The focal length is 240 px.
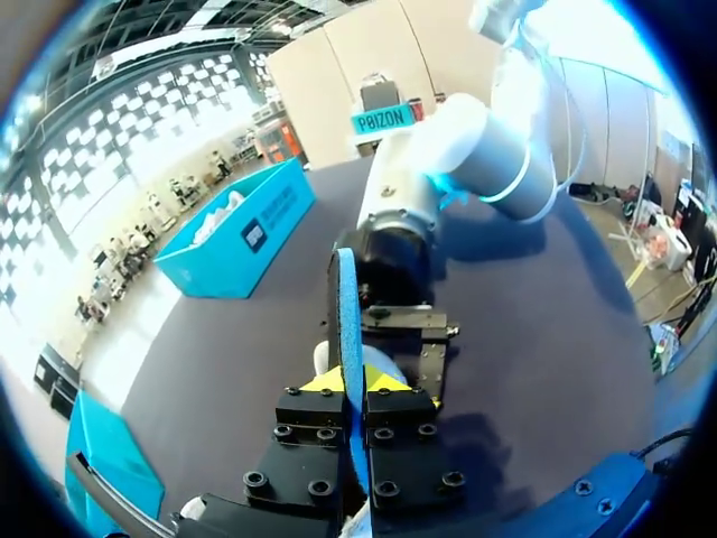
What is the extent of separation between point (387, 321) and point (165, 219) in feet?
28.01

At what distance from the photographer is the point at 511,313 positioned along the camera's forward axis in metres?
0.23

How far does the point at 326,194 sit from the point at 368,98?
1.18m

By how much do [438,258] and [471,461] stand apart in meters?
0.27

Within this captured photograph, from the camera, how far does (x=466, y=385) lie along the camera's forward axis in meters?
0.20

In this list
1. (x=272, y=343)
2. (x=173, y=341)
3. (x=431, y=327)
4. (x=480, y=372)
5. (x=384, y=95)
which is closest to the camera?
(x=431, y=327)

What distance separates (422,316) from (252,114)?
15.154 feet

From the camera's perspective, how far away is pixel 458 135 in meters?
0.19

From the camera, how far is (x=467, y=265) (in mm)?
306

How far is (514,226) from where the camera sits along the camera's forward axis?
0.32 meters

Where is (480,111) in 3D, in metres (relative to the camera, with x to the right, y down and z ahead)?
(0.120, -0.158, 0.167)

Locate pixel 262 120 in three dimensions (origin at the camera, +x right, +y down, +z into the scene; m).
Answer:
(-1.652, -2.707, 3.289)

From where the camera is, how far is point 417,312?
7.62 inches

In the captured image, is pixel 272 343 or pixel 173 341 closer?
pixel 272 343

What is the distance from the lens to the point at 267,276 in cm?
45.2

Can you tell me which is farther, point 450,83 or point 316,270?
point 450,83

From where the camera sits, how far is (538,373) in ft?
0.56
